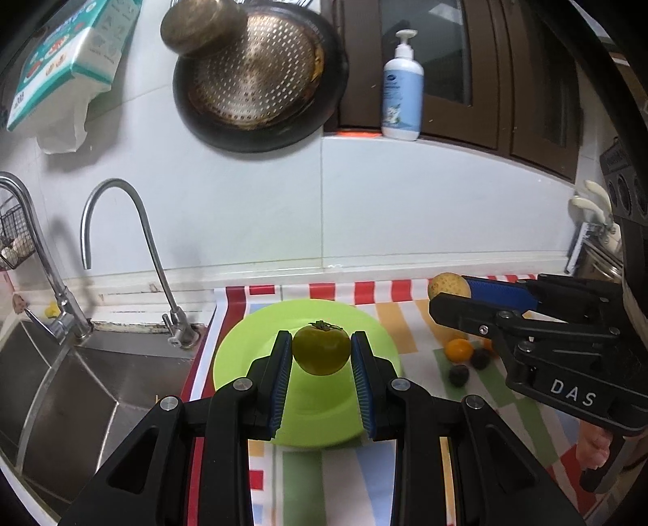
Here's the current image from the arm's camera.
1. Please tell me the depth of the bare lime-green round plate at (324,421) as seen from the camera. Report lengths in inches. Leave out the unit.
8.5
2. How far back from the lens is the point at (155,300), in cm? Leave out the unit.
37.6
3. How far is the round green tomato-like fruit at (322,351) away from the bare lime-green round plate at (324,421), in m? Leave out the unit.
0.147
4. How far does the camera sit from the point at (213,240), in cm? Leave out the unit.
35.5
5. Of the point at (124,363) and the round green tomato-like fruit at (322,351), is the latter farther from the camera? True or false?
false
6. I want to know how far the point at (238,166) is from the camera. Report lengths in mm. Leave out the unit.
301
